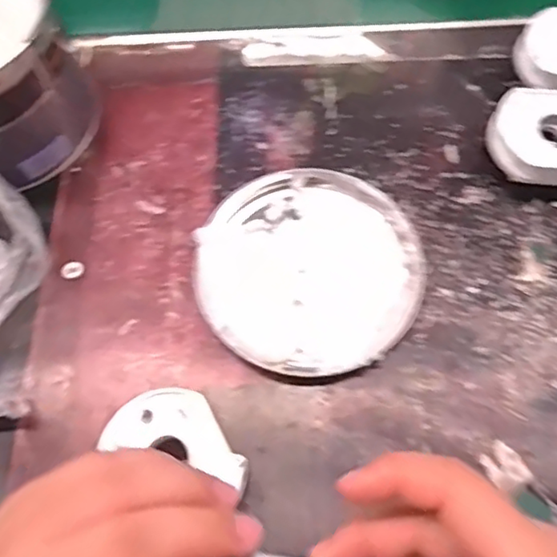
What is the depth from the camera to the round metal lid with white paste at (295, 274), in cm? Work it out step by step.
Edges: (192, 274), (426, 274)
Physical size across the line of sight ≈ 13.9 cm
Apparent size = 426 - 192 = 234 px
Focal length ≈ 610 px
Distance from the camera = focal length * physical size / apparent size = 610 * 13.9 / 234 = 36.2 cm
